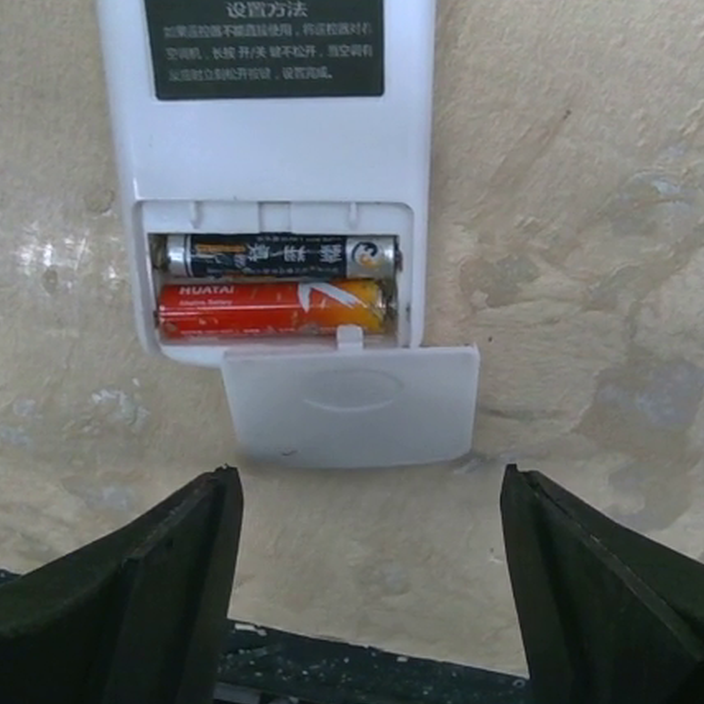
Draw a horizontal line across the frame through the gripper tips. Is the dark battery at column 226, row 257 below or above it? above
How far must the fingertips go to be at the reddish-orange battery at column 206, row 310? 4.8 cm
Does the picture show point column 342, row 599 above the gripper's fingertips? no
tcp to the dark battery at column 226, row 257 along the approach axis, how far 2.0 cm
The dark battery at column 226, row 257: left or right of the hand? left
